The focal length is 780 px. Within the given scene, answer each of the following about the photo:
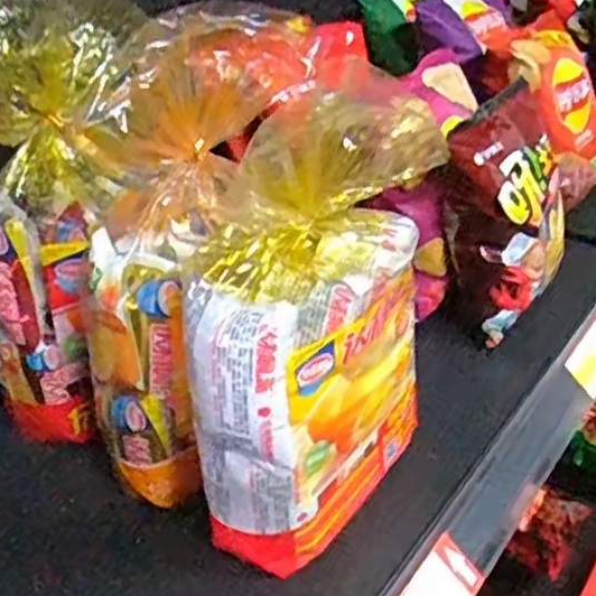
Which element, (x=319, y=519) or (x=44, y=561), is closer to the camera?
(x=319, y=519)

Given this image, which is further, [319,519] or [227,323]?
[319,519]

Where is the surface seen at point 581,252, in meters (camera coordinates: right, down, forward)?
(0.297, -0.047, 0.810)

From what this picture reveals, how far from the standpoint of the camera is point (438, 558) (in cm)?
48.4

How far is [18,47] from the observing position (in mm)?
482

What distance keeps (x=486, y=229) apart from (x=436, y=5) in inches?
11.07

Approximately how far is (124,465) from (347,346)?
0.179m

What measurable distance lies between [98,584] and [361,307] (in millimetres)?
337

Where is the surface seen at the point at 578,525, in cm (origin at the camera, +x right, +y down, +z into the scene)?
(31.1, 25.3, 85.8)

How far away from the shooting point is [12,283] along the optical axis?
1.676 ft

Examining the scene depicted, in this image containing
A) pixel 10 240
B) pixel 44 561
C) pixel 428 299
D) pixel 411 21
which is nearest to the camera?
pixel 10 240

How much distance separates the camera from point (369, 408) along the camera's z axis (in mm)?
477

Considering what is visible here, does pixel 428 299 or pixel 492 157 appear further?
pixel 428 299

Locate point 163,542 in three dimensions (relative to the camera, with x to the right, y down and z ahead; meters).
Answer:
(-0.106, 0.192, 0.616)

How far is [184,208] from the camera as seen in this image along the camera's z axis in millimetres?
468

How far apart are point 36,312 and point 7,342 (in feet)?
0.113

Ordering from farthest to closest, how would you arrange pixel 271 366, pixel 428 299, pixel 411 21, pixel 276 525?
pixel 411 21, pixel 428 299, pixel 276 525, pixel 271 366

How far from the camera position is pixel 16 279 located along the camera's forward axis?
1.673 ft

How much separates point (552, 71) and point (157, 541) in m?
0.575

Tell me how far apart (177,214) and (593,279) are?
514mm

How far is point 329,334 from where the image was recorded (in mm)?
406

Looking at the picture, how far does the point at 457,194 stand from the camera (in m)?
0.612

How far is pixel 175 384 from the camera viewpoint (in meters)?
0.465
